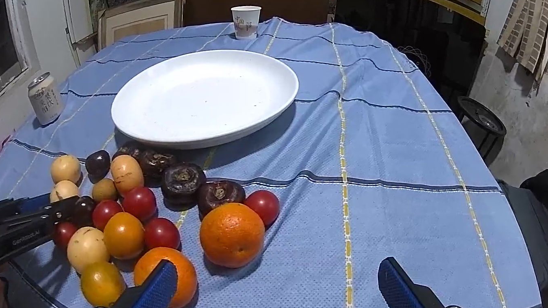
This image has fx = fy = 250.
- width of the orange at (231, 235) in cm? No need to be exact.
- Approximately 4 centimeters
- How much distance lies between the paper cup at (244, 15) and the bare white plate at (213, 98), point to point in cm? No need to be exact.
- Approximately 32 centimeters
